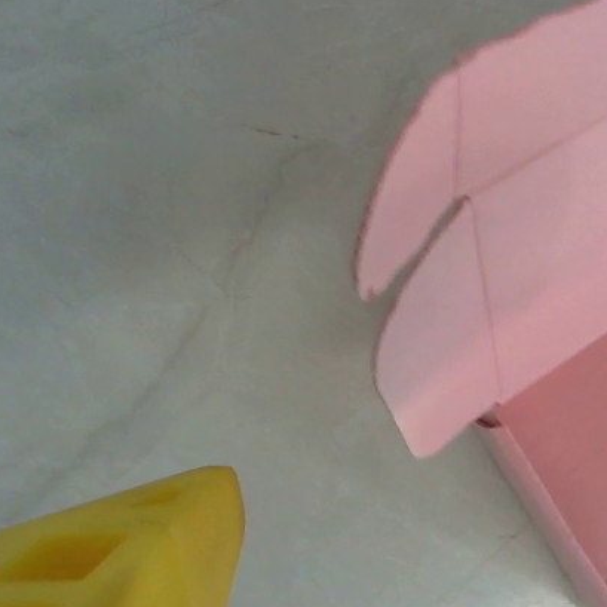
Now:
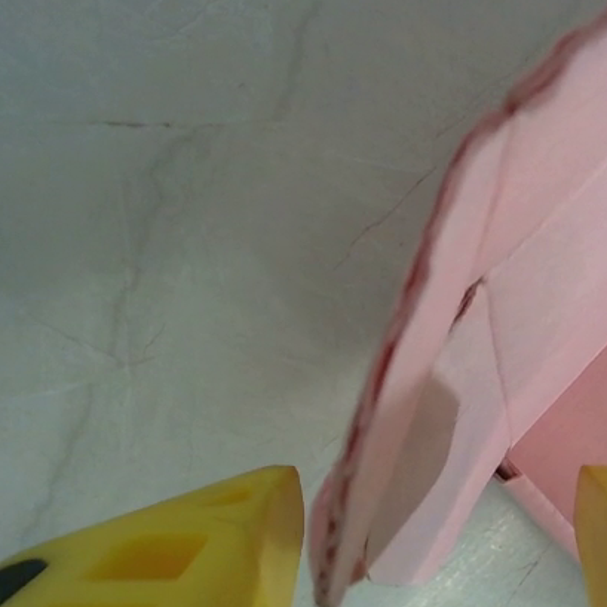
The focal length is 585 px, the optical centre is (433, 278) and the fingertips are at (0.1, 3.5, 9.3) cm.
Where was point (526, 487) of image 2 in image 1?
[512, 447]
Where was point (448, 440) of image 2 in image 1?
[435, 319]
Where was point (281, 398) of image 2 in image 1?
[333, 346]
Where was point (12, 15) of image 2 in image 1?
[213, 52]
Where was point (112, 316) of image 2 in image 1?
[229, 261]
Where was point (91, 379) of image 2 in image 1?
[206, 302]
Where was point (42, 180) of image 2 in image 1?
[206, 159]
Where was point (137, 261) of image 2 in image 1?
[255, 226]
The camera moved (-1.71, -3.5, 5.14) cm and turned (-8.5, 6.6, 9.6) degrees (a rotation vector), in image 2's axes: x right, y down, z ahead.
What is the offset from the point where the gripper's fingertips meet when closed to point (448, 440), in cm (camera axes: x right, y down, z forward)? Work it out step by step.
Same point in image 1: (435, 319)
Lens distortion: small
Corrected for the turn = (435, 319) rotated by (8.5, -6.6, -9.6) degrees = (367, 237)
Parallax in y = 237 - 440 = -203 px
Pixels from centre = 237 - 278 = -41 px
Depth = (focal length * move down - pixels from centre * move ahead) / parallax = (585 * (-3.5) - (-41) * 5.14) / (-203) = (-2047.5 - (-210.74)) / (-203) = -1836.76 / (-203) = 9.0 cm
Right of the camera = (x - centre x) * depth / focal length = (448 - 433) * 9.0 / 585 = 0.2 cm
Down from the camera = (y - centre y) * depth / focal length = (440 - 278) * 9.0 / 585 = 2.5 cm
Offset = (right, down, depth) - fingertips = (0.2, 2.5, 9.0) - (0.1, 3.5, 9.3) = (0.1, -1.0, -0.3) cm
Between the fingers? yes
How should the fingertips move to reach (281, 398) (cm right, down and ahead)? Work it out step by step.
Same point in image 1: (333, 346)
Lens distortion: small
Corrected for the turn = (333, 346) rotated by (8.5, -6.6, -9.6) degrees = (269, 282)
Parallax in y = 282 - 398 = -116 px
Pixels from centre = 282 - 278 = 4 px
Depth = (focal length * move down - pixels from centre * move ahead) / parallax = (585 * (-3.5) - 4 * 5.14) / (-116) = (-2047.5 - 20.56) / (-116) = -2068.06 / (-116) = 17.8 cm
Right of the camera = (x - centre x) * depth / focal length = (281 - 433) * 17.8 / 585 = -4.6 cm
Down from the camera = (y - centre y) * depth / focal length = (398 - 278) * 17.8 / 585 = 3.7 cm
Offset = (right, down, depth) - fingertips = (-4.6, 3.7, 17.8) - (0.1, 3.5, 9.3) = (-4.7, 0.2, 8.5) cm
Between the fingers? no
